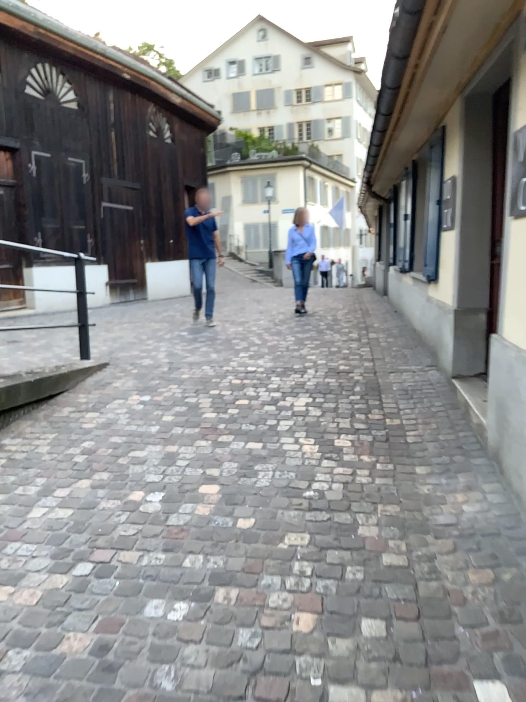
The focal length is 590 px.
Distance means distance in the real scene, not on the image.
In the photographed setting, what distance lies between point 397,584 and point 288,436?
5.01ft

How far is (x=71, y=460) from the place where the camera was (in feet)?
10.9

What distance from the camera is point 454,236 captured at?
4.17 m

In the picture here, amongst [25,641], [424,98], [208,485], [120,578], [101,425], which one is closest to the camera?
[25,641]

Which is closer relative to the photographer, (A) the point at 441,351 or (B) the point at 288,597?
(B) the point at 288,597

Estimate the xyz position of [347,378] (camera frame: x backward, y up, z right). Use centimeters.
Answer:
(-483, -29, 71)

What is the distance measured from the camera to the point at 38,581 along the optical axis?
2.23m

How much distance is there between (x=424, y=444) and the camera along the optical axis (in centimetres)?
333

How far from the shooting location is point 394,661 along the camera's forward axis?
5.81 feet

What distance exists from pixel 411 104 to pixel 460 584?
12.1 feet

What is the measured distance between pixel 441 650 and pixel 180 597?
890 mm

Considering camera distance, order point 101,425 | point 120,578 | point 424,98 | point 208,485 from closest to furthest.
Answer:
point 120,578
point 208,485
point 101,425
point 424,98

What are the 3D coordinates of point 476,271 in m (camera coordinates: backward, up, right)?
(-4.07, 0.50, 1.49)

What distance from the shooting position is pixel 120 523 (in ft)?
8.59

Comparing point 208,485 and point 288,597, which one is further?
point 208,485

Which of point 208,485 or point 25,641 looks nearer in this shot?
point 25,641

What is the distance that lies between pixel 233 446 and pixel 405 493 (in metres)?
1.09

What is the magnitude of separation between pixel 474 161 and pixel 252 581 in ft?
10.4

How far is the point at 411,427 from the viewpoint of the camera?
11.8ft

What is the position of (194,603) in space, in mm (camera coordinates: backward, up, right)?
(-2064, -913, -237)

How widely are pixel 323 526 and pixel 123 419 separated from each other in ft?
6.30

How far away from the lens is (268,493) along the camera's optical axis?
2.85 meters

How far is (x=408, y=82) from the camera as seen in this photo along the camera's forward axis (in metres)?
3.98
